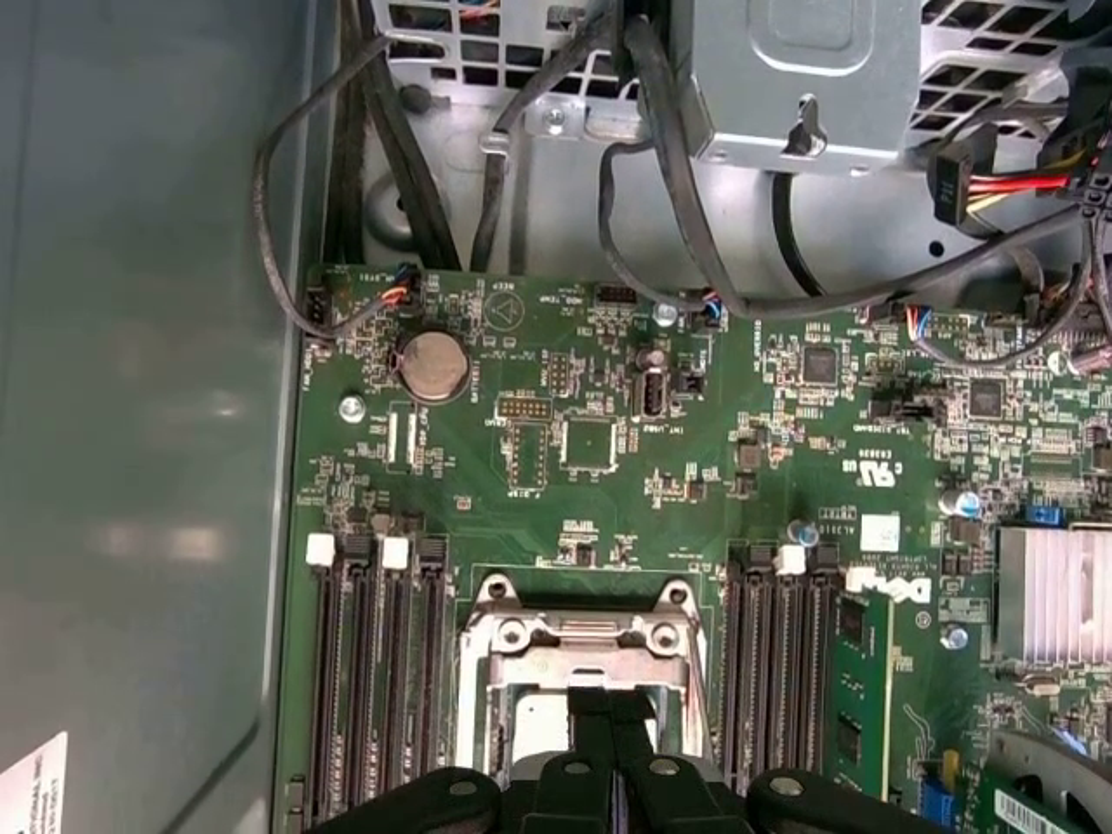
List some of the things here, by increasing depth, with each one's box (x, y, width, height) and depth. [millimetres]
- black cable: [624, 16, 123, 300], 144 mm
- black RAM slot: [308, 572, 36, 252], 201 mm
- black RAM slot: [346, 566, 31, 240], 203 mm
- black RAM slot: [379, 575, 33, 221], 203 mm
- black RAM slot: [414, 573, 33, 204], 204 mm
- black RAM slot: [791, 575, 45, 196], 212 mm
- black RAM slot: [764, 579, 40, 191], 212 mm
- silver heat sink: [997, 528, 115, 137], 213 mm
- black RAM slot: [721, 565, 23, 220], 213 mm
- black RAM slot: [731, 575, 42, 217], 214 mm
- black cable: [912, 222, 191, 148], 219 mm
- black cable: [348, 0, 112, 271], 221 mm
- green motherboard: [276, 273, 836, 558], 221 mm
- black cable: [321, 14, 46, 250], 224 mm
- black cable: [771, 172, 54, 125], 226 mm

